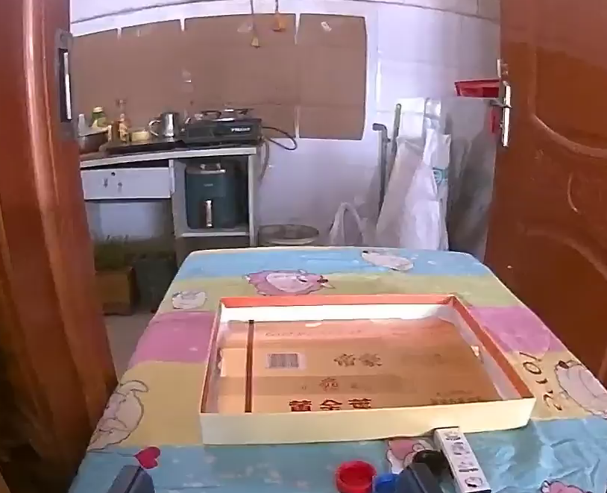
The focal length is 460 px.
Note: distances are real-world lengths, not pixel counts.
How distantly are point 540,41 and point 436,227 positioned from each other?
2.789 ft

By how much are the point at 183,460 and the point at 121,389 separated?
0.122m

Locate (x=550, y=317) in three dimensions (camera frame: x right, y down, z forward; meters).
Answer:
(0.568, 0.134, 0.934)

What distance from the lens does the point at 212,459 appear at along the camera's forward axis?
32.4cm

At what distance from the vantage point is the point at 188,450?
0.333 metres

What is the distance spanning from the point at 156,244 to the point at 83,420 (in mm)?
1848

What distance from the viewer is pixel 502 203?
119.3 cm

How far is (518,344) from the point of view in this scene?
0.519 metres

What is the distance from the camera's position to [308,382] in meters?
0.426

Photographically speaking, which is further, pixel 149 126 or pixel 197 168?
pixel 149 126

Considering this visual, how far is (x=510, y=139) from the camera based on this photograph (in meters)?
1.135

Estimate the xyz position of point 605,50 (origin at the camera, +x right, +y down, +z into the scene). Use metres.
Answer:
(0.577, -0.420, 0.691)

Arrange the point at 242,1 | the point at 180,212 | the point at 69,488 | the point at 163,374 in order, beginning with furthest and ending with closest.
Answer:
the point at 242,1
the point at 180,212
the point at 163,374
the point at 69,488

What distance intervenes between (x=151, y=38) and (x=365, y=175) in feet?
4.258

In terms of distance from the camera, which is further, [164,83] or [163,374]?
[164,83]

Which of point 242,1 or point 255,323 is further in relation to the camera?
point 242,1

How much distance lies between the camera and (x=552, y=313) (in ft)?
3.050

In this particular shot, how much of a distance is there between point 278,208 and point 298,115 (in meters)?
0.482

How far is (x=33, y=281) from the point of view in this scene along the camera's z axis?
300 mm

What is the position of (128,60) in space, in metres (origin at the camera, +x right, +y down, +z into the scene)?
(-0.860, -1.005, 2.111)

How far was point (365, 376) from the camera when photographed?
1.428 ft

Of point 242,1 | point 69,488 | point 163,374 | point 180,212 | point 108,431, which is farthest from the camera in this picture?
point 242,1

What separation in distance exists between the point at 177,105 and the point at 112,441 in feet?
6.916
